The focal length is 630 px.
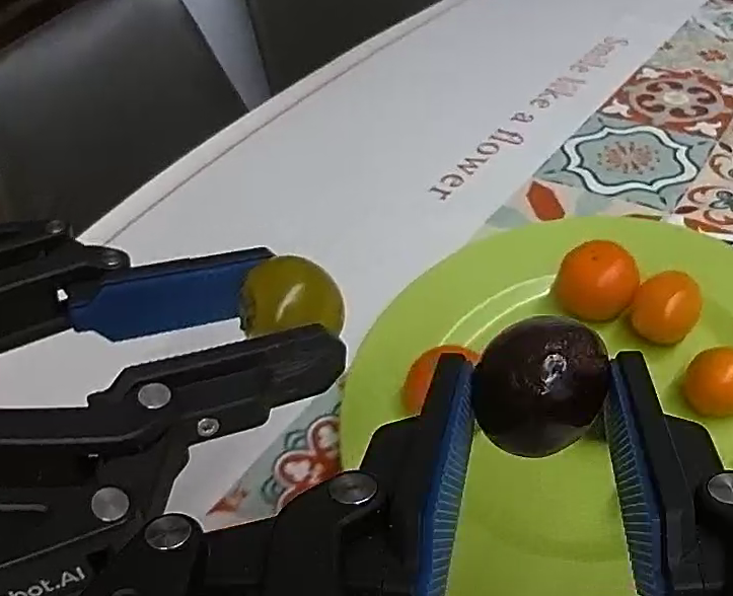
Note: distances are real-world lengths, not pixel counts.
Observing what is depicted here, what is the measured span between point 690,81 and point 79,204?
2.501 feet

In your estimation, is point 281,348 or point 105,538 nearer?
point 105,538

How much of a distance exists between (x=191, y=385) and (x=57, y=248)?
0.237 ft

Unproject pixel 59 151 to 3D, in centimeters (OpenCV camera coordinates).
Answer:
(-43.8, -17.7, 78.0)

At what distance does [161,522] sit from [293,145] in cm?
45.7

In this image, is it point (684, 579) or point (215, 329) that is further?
point (215, 329)

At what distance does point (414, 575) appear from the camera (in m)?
0.074

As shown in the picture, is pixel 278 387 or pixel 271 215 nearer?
pixel 278 387

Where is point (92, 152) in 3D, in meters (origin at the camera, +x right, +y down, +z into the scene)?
(-0.391, -0.180, 0.799)

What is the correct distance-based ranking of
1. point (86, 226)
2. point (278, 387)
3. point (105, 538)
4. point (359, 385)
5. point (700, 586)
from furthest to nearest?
1. point (86, 226)
2. point (359, 385)
3. point (278, 387)
4. point (105, 538)
5. point (700, 586)

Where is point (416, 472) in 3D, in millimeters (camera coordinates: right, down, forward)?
(6, 25, 88)

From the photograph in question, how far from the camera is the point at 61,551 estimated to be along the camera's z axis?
8.6 centimetres

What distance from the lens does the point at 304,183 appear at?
460mm

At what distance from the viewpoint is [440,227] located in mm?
385

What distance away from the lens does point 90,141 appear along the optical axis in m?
0.795

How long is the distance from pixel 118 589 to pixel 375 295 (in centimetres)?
29.3

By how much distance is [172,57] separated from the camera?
0.824m

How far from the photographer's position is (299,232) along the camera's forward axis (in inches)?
16.51

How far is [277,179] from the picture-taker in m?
0.476

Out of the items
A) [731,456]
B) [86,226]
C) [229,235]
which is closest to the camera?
[731,456]

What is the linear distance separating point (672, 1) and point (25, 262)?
2.135 ft

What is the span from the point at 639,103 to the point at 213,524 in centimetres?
40.9

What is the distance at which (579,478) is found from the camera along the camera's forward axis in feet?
0.788
